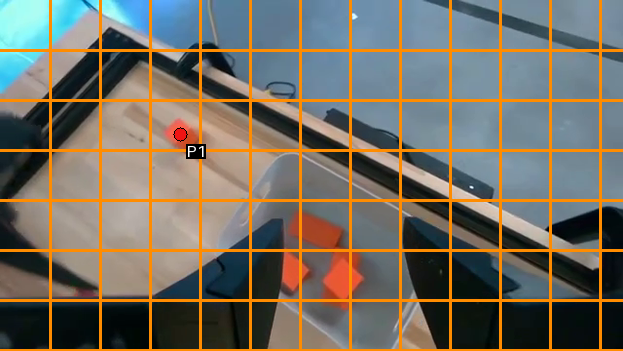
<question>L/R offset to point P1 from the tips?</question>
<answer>Approximately 8.0 inches to the left.</answer>
